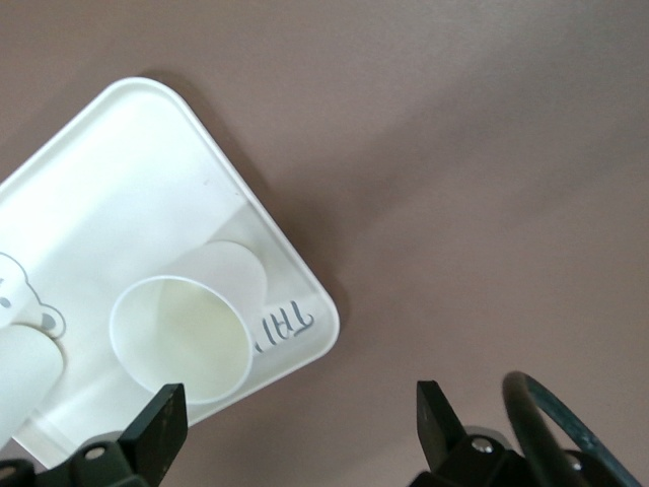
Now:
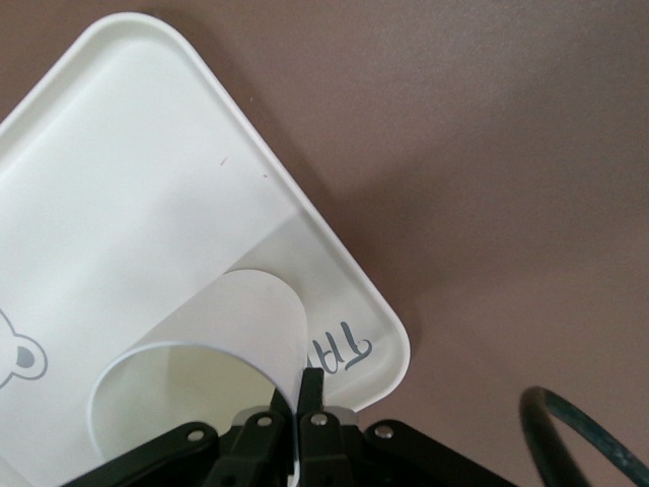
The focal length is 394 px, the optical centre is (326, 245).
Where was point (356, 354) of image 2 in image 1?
[302, 325]
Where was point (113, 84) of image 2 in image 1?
[123, 124]
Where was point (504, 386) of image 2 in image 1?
[409, 350]
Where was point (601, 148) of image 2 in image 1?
[472, 185]
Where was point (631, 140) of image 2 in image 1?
[491, 181]
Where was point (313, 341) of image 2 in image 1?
[271, 314]
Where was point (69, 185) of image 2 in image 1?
[88, 194]
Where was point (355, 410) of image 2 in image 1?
[301, 365]
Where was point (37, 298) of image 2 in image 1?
[59, 278]
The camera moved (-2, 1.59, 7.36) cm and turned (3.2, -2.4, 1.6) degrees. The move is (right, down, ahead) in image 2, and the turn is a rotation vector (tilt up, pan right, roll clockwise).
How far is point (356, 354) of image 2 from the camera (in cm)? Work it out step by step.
In image 1: (302, 325)
Lens distortion: small
With the camera's turn undone = (302, 325) rotated by (-3.2, 2.4, -1.6) degrees = (321, 348)
Shift in x = 321 − 356 = -35 px
Pixels from centre = 321 − 326 = -5 px
Depth = (focal length × move right − pixels from centre × move ahead) ÷ shift = (394 × (-2) − (-5) × 7.36) ÷ (-35) = (-788 − (-36.8)) ÷ (-35) = -751.2 ÷ (-35) = 21.5 cm
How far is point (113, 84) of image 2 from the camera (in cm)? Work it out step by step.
In image 1: (123, 124)
Lens distortion: small
With the camera's turn undone = (123, 124) rotated by (-3.2, 2.4, -1.6) degrees = (143, 155)
Shift in y = 155 − 84 = 71 px
Pixels from centre = 155 − 245 = -90 px
Depth = (focal length × move down − pixels from centre × move ahead) ÷ shift = (394 × 1.59 − (-90) × 7.36) ÷ 71 = (626.46 − (-662.4)) ÷ 71 = 1288.86 ÷ 71 = 18.2 cm
